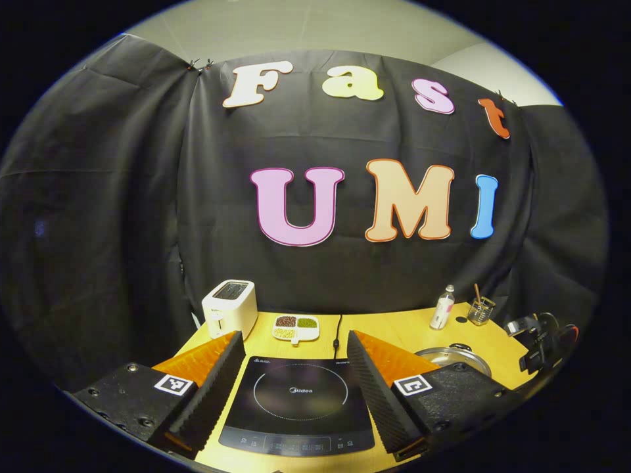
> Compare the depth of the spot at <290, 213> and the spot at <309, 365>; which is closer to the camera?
That would be the spot at <309, 365>.
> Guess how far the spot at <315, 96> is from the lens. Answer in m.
0.577 metres from the camera.
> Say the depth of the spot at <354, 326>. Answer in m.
Approximately 0.658 metres.
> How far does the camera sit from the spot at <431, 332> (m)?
0.592 metres from the camera.
